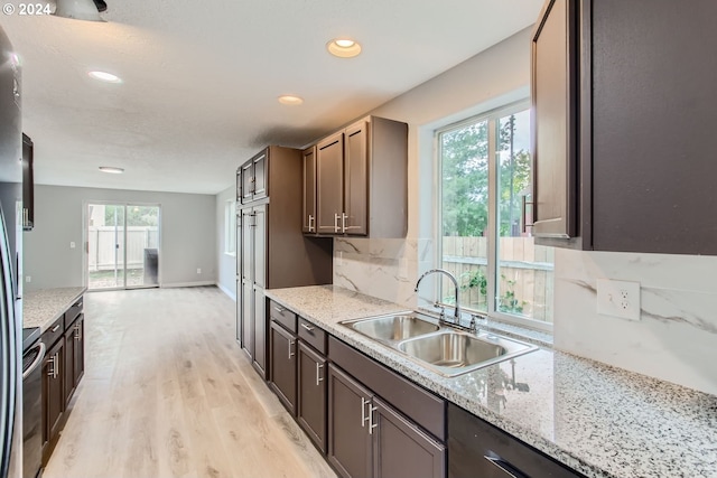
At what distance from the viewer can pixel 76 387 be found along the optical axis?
2988 millimetres

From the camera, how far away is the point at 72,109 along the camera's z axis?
8.77ft

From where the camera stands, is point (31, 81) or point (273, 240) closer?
point (31, 81)

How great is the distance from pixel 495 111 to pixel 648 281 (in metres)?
1.16

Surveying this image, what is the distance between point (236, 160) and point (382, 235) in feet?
9.98

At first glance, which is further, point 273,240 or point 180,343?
point 180,343

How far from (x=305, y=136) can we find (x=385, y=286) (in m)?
1.76

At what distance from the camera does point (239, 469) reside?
2.06 m

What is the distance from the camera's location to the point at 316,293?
9.45ft

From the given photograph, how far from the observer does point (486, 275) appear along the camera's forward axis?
80.1 inches

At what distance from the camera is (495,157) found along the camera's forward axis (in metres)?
1.97

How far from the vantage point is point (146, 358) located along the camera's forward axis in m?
3.81

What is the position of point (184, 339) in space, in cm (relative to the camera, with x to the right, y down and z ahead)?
(-222, 129, 450)

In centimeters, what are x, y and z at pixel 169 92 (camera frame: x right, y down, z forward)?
(-126, -98, 236)

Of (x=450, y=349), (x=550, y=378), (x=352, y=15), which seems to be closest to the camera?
(x=550, y=378)

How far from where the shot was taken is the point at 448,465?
1.19m

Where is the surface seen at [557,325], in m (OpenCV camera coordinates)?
(0.85, 0.37, 1.51)

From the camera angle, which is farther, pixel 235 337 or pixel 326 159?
pixel 235 337

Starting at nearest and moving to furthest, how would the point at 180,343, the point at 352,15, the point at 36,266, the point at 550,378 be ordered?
the point at 550,378
the point at 352,15
the point at 180,343
the point at 36,266

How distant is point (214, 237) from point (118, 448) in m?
7.01

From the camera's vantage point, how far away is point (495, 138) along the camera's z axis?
1969mm

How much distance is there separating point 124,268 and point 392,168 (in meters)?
7.99

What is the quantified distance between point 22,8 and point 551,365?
102 inches
